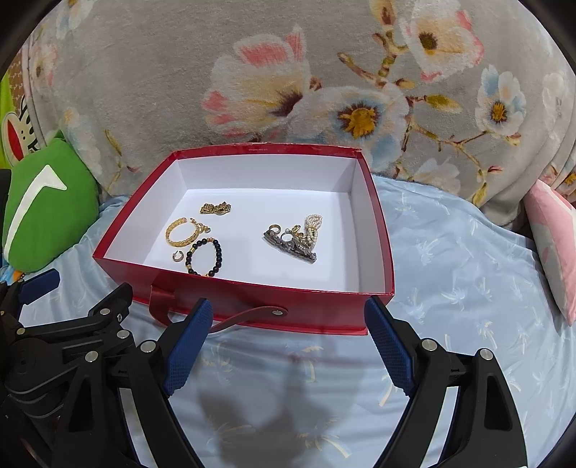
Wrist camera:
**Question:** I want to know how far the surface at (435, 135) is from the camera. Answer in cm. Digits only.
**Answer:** 31.8

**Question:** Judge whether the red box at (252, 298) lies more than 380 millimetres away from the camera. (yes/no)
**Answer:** No

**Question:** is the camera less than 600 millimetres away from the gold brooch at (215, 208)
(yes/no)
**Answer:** Yes

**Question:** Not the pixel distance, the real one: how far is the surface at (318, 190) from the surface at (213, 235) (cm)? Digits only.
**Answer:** 19.5

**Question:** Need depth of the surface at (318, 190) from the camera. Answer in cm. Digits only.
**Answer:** 38.6

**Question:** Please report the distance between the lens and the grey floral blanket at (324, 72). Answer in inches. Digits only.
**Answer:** 10.3

